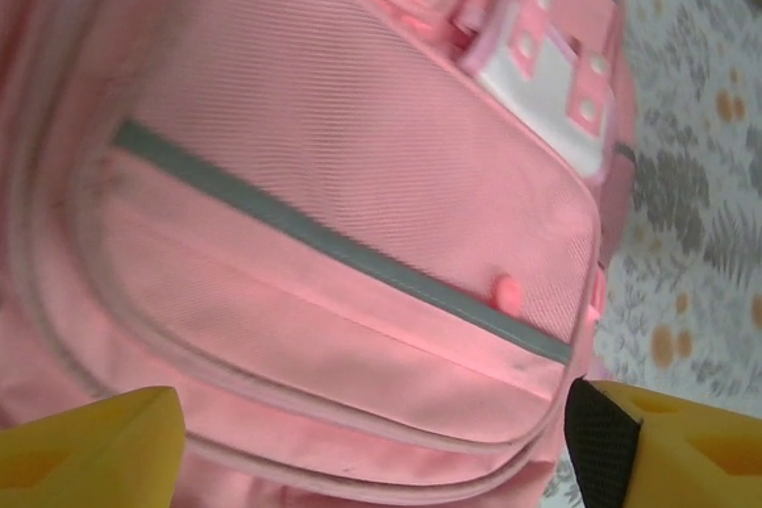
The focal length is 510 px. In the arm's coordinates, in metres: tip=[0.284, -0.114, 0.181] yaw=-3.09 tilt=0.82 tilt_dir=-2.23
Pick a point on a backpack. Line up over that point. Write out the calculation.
Backpack: at (290, 159)
Going straight down, the gripper lands at: (223, 359)
Offset right in the image ≈ 0.022 m
Offset up in the image ≈ 0.068 m
Image right, in the arm's axes = (cos(yaw), sin(yaw)) = (cos(-3.09), sin(-3.09)) = (-0.999, -0.052)
Image up, in the arm's axes = (-sin(yaw), cos(yaw)) = (0.052, -0.999)
Move = offset right × image right + offset up × image up = 0.022 × (-0.999, -0.052) + 0.068 × (0.052, -0.999) = (-0.018, -0.069) m
Goal = tip + move = (0.284, -0.114) + (-0.018, -0.069) = (0.266, -0.183) m
Distance to move = √((-0.018)² + (-0.069)²) = 0.071 m
Already lined up (within 0.02 m)? 0.071 ≥ 0.02, so no
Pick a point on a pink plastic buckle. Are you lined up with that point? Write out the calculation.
Pink plastic buckle: at (529, 33)
Going straight down, the gripper lands at: (223, 359)
Offset right in the image ≈ 0.148 m
Offset up in the image ≈ 0.148 m
Image right, in the arm's axes = (cos(yaw), sin(yaw)) = (cos(-3.09), sin(-3.09)) = (-0.999, -0.052)
Image up, in the arm's axes = (-sin(yaw), cos(yaw)) = (0.052, -0.999)
Move = offset right × image right + offset up × image up = 0.148 × (-0.999, -0.052) + 0.148 × (0.052, -0.999) = (-0.140, -0.156) m
Goal = tip + move = (0.284, -0.114) + (-0.140, -0.156) = (0.144, -0.270) m
Distance to move = √((-0.140)² + (-0.156)²) = 0.210 m
Lined up (within 0.02 m)? 0.210 ≥ 0.02, so no
